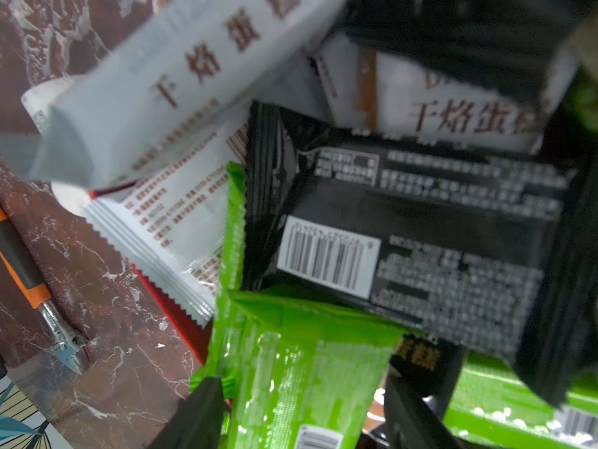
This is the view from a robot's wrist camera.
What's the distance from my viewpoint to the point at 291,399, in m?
Depth: 0.088 meters.
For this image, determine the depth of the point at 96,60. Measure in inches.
The camera is 5.9 inches from the point at 96,60.
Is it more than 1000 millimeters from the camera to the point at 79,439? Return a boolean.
false
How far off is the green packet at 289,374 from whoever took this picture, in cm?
Roughly 8.5 centimeters.
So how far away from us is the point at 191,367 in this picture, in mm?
239 millimeters.
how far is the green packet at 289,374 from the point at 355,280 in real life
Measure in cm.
My estimate is 3.4 centimeters.
